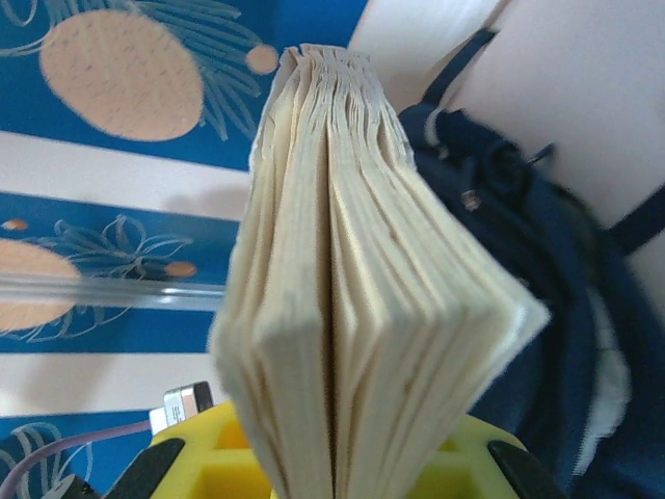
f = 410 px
deeper object, the spot at pixel (x=473, y=481) vs the spot at pixel (x=564, y=301): The spot at pixel (x=564, y=301).
d(the spot at pixel (x=564, y=301), the spot at pixel (x=449, y=166)): 6.7 inches.
camera range to the spot at pixel (x=449, y=166): 14.9 inches.
the spot at pixel (x=182, y=314) depth (from camera): 34.8 inches.
camera range to the spot at pixel (x=57, y=38): 16.6 inches.
farther from camera (the spot at pixel (x=33, y=403) vs the spot at pixel (x=554, y=304)): The spot at pixel (x=33, y=403).
